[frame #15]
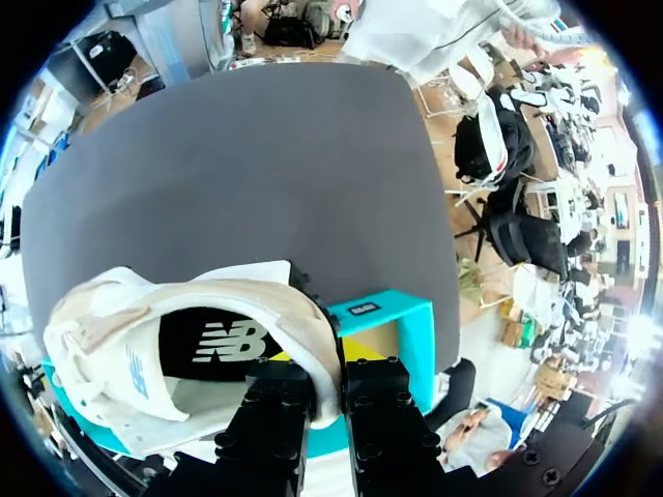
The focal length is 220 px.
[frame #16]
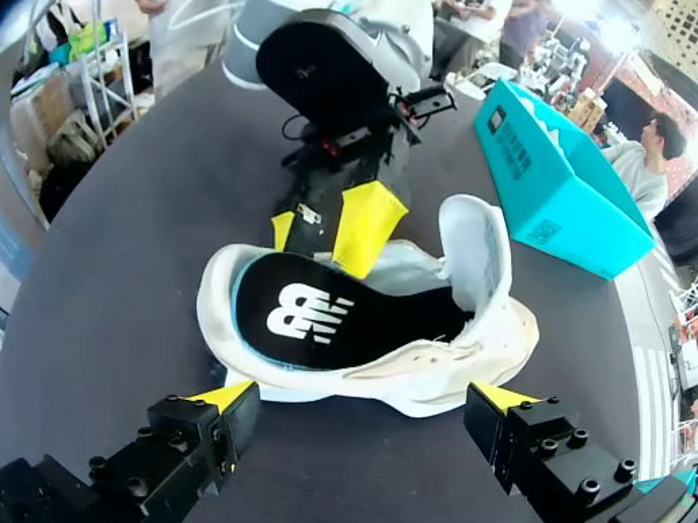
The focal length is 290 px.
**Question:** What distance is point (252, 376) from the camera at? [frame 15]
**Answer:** The camera is 3.1 inches from point (252, 376).

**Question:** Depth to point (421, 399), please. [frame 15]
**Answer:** I'd estimate 16.7 inches.

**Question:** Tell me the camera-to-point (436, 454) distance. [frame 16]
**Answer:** I'd say 7.8 inches.

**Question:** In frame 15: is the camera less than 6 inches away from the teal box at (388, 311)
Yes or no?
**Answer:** no

